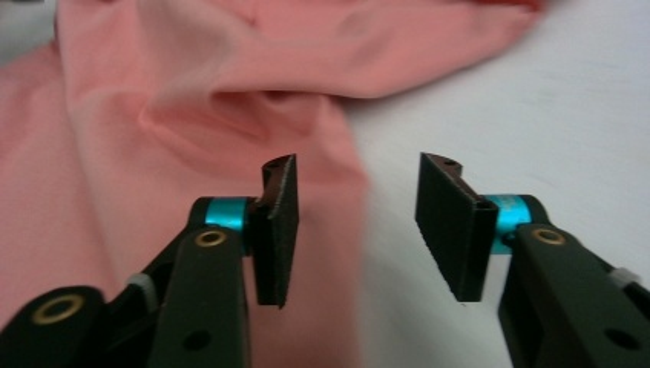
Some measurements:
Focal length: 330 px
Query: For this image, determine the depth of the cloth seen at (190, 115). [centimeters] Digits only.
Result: 16.5
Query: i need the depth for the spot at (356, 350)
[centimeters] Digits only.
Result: 10.7
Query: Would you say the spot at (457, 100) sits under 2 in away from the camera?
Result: No
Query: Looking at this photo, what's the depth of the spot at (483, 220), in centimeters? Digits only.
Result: 7.3
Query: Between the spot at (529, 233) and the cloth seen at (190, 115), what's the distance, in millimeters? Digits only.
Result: 152
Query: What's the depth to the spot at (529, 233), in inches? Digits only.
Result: 2.7
